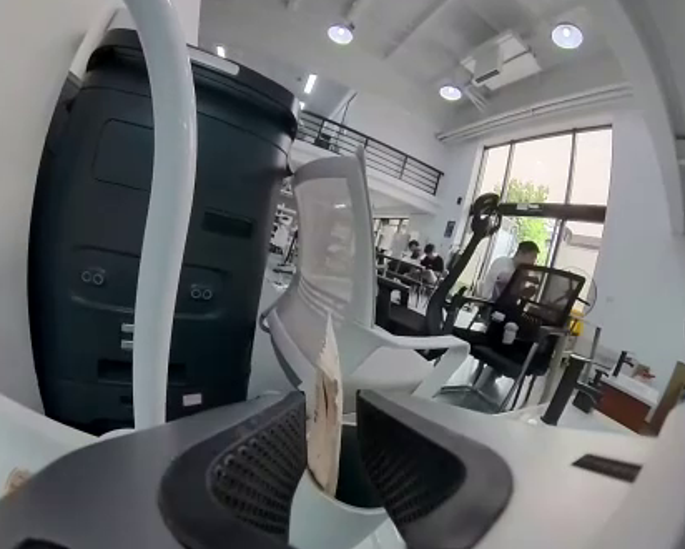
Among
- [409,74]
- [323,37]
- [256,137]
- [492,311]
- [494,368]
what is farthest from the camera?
[409,74]

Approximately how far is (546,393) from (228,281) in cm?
163.6

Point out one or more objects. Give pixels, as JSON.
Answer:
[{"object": "beige toothbrush", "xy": [325, 403]}, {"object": "black bin", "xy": [98, 223]}]

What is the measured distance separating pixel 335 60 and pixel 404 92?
180.3cm

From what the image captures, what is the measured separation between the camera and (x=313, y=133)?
5203 mm

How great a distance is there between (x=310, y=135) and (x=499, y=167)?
14.684 ft

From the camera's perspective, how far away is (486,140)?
513.9 centimetres

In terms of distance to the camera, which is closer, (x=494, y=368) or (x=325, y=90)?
(x=494, y=368)

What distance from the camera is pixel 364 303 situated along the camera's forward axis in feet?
1.580

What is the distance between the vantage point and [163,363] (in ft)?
0.274

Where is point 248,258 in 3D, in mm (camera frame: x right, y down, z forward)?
(-217, -36, 557)

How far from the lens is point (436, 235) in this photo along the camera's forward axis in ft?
20.530

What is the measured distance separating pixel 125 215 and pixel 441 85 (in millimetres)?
6847

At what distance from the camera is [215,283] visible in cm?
51.1

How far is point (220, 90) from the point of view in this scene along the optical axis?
0.386 metres

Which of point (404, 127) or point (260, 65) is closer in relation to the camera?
point (260, 65)

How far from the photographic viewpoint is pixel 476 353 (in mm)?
1220

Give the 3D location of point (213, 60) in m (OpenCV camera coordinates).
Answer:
(-0.227, -0.383, 0.335)
